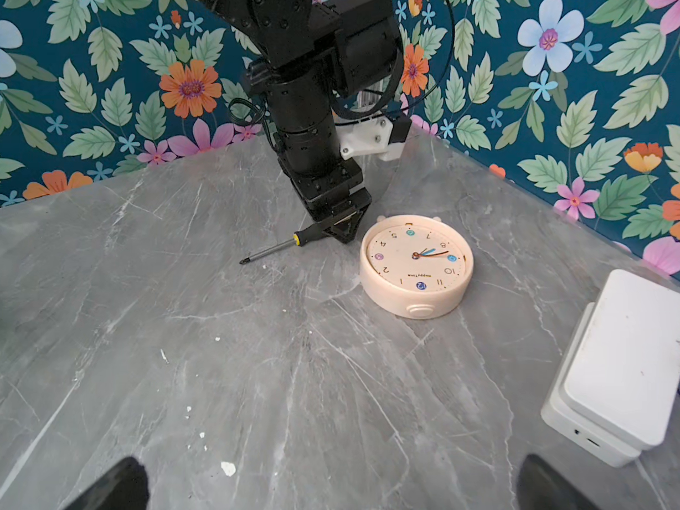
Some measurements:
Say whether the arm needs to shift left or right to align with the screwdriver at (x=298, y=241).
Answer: left
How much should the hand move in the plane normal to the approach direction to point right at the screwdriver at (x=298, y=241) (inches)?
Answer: left 1.2 inches, down 4.1 inches
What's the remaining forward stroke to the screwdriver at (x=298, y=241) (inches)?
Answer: approx. 14.6 inches
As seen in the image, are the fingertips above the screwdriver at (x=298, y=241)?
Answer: no
